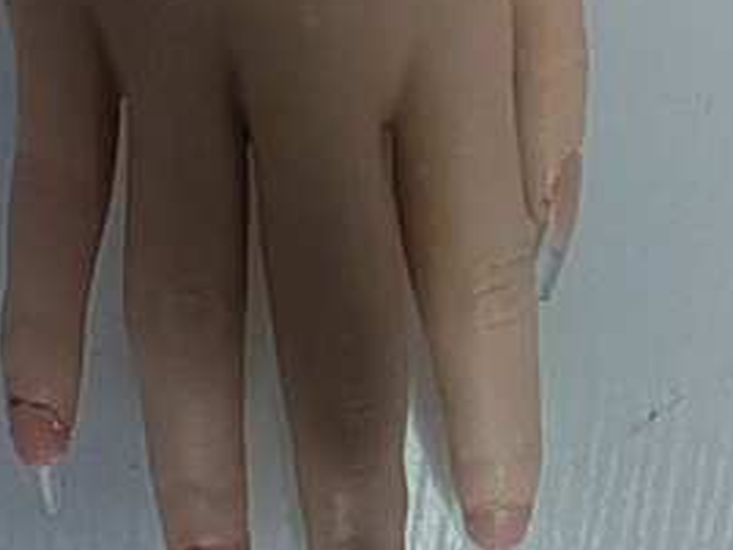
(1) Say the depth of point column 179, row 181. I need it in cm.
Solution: 11.2 cm
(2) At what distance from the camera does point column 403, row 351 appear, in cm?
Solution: 12.2 cm
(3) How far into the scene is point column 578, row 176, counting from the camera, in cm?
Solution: 14.5 cm
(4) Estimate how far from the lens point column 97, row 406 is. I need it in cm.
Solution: 14.4 cm
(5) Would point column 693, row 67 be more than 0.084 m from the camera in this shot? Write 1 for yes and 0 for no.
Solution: 1
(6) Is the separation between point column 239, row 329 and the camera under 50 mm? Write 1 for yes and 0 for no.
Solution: 0
